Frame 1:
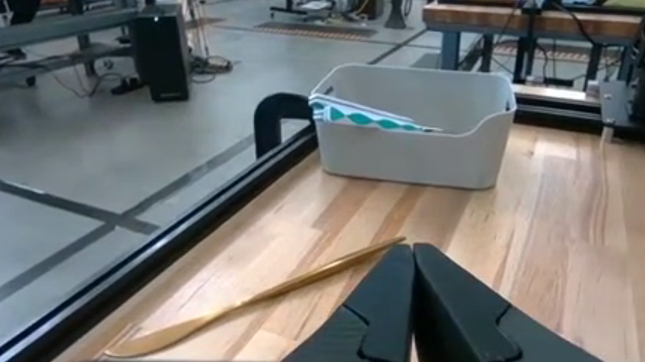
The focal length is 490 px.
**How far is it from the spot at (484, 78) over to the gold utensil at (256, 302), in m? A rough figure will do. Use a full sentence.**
The direct distance between the spot at (484, 78) and the gold utensil at (256, 302) works out to 0.4 m.

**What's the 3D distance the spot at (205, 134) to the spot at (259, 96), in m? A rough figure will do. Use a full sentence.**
The actual distance between the spot at (205, 134) and the spot at (259, 96) is close to 0.7 m.

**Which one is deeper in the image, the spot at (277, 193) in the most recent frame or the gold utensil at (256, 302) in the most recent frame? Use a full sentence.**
Looking at the gold utensil at (256, 302) in the most recent frame and the spot at (277, 193) in the most recent frame, the one further back is the spot at (277, 193) in the most recent frame.

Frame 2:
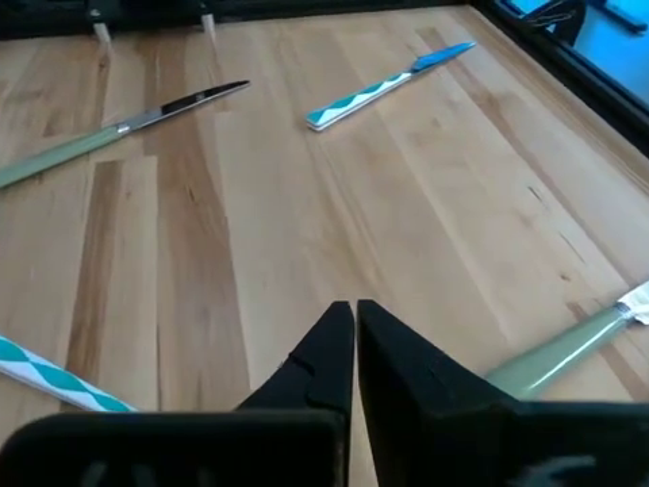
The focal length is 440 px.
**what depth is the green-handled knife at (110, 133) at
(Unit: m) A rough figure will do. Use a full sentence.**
The distance between the lens and the green-handled knife at (110, 133) is 0.3 m.

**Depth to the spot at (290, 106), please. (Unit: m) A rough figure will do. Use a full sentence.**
Relative to the camera, the spot at (290, 106) sits at a depth of 0.4 m.

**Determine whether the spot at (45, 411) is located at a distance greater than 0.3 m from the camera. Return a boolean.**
false

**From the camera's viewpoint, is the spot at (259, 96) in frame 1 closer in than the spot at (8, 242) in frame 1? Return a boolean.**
false

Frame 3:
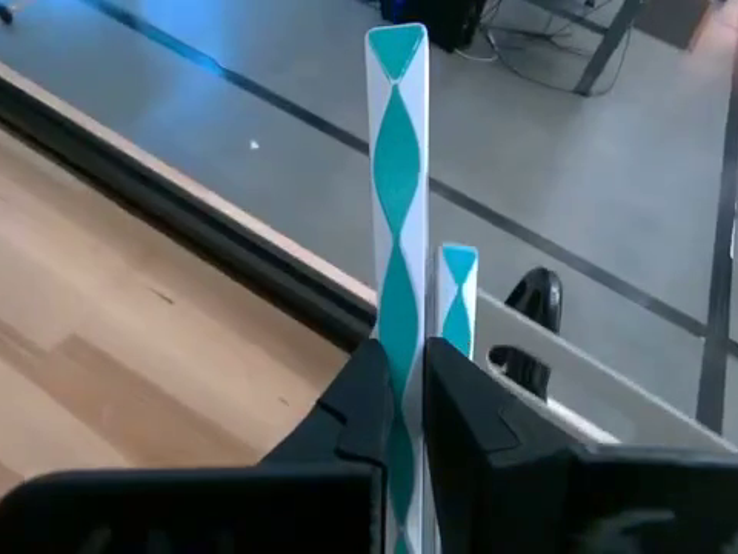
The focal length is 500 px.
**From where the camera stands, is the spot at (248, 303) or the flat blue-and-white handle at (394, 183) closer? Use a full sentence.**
Measured from the camera, the closer of the spot at (248, 303) and the flat blue-and-white handle at (394, 183) is the flat blue-and-white handle at (394, 183).

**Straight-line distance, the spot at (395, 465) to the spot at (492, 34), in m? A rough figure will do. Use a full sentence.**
The distance separating the spot at (395, 465) and the spot at (492, 34) is roughly 3.2 m.

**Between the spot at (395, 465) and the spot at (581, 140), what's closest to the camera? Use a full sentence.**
Weighing the spot at (395, 465) against the spot at (581, 140) for camera distance, the nearer is the spot at (395, 465).

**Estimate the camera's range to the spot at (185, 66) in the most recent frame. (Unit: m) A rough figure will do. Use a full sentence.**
Along the camera's viewing axis, the spot at (185, 66) in the most recent frame is 2.0 m out.

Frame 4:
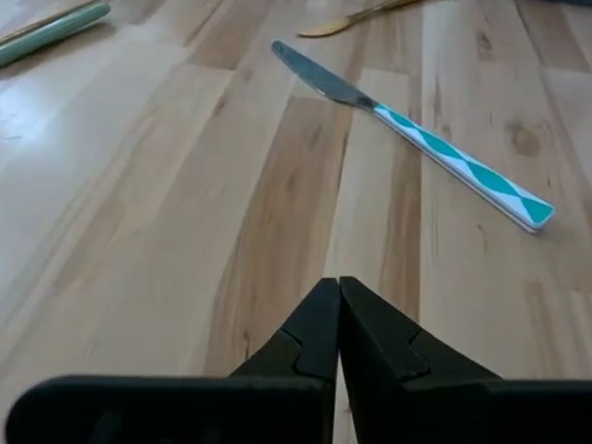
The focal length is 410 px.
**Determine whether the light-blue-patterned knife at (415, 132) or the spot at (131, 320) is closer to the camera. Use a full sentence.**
Of the spot at (131, 320) and the light-blue-patterned knife at (415, 132), the one nearer the lens is the spot at (131, 320).

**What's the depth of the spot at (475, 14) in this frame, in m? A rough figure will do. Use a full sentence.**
The range from the camera to the spot at (475, 14) is 0.4 m.

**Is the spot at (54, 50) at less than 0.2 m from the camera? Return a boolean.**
false

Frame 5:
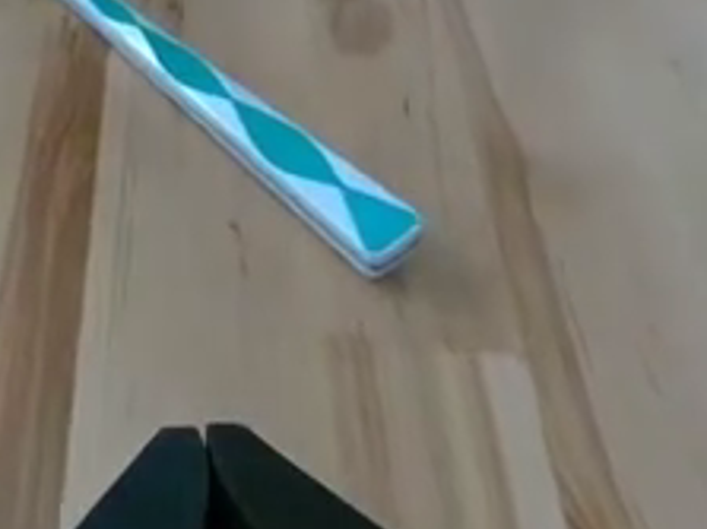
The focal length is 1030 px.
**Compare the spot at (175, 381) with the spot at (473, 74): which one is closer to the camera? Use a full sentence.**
The spot at (175, 381) and the spot at (473, 74) differ in depth, and the closer of them is the spot at (175, 381).

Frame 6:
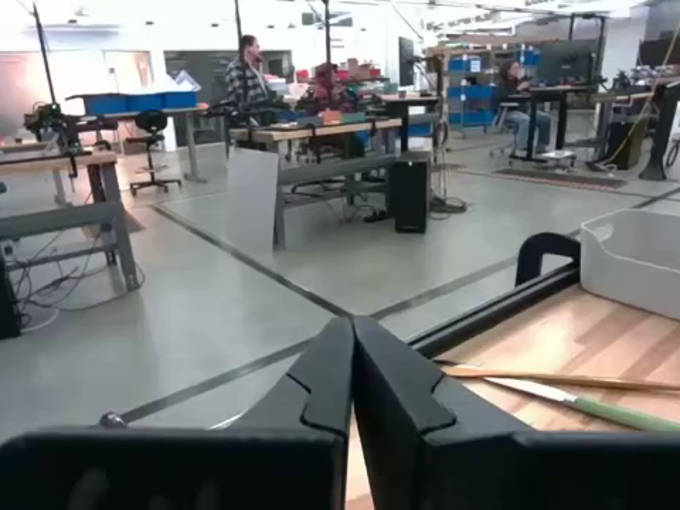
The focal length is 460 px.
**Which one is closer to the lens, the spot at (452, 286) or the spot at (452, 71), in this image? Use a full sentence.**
Comparing how far the spot at (452, 286) and the spot at (452, 71) are from the camera, the nearer is the spot at (452, 286).

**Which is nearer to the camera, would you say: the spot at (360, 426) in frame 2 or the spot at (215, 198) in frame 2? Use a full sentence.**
When the spot at (360, 426) in frame 2 and the spot at (215, 198) in frame 2 are compared by distance to the camera, the closer is the spot at (360, 426) in frame 2.

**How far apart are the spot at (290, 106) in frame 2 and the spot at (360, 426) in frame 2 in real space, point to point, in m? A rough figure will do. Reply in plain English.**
Straight-line distance, the spot at (290, 106) in frame 2 to the spot at (360, 426) in frame 2: 0.3 m.

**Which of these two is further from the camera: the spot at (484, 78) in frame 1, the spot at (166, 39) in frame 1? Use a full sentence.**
Looking at the spot at (484, 78) in frame 1 and the spot at (166, 39) in frame 1, the one further back is the spot at (166, 39) in frame 1.

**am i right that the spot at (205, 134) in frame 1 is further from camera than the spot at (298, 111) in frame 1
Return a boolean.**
true

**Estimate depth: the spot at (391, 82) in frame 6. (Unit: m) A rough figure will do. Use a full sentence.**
Along the camera's viewing axis, the spot at (391, 82) in frame 6 is 4.7 m out.

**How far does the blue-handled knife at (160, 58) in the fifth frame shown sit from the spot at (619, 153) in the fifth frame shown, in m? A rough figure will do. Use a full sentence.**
Between the spot at (619, 153) in the fifth frame shown and the blue-handled knife at (160, 58) in the fifth frame shown, the distance is 0.1 m.

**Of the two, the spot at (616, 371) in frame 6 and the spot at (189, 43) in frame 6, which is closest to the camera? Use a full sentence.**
Comparing the spot at (616, 371) in frame 6 and the spot at (189, 43) in frame 6, the smaller distance from the camera belongs to the spot at (616, 371) in frame 6.

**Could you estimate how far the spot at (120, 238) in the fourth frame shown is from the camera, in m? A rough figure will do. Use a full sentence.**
The distance from the camera to the spot at (120, 238) in the fourth frame shown is 0.2 m.

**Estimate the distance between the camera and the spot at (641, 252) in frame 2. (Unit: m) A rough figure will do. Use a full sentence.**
The depth at the spot at (641, 252) in frame 2 is 0.3 m.

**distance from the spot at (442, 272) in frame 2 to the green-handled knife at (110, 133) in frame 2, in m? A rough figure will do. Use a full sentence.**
The Euclidean distance from the spot at (442, 272) in frame 2 to the green-handled knife at (110, 133) in frame 2 measures 0.3 m.

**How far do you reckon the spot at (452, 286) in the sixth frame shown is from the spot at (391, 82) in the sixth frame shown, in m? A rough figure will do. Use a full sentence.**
A straight line from the spot at (452, 286) in the sixth frame shown to the spot at (391, 82) in the sixth frame shown would be 2.7 m long.

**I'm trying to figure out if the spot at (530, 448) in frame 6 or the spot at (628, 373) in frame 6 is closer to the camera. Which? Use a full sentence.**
Between the spot at (530, 448) in frame 6 and the spot at (628, 373) in frame 6, the lens is nearest to the spot at (530, 448) in frame 6.

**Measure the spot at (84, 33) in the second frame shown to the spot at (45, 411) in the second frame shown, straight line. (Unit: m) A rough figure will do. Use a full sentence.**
The 3D distance between the spot at (84, 33) in the second frame shown and the spot at (45, 411) in the second frame shown comes to 0.4 m.

